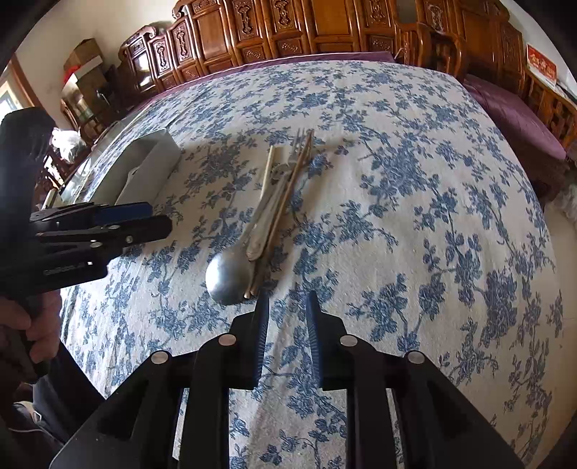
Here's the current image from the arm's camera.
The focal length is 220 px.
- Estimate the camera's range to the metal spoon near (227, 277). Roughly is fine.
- Its depth is about 18 cm.
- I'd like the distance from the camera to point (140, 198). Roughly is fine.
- Somewhere near 25 cm.
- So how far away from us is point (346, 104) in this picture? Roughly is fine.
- The depth is 30 cm.
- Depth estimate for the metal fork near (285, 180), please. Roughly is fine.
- I'd say 23 cm.
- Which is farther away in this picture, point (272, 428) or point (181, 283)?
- Point (181, 283), it's more distant.
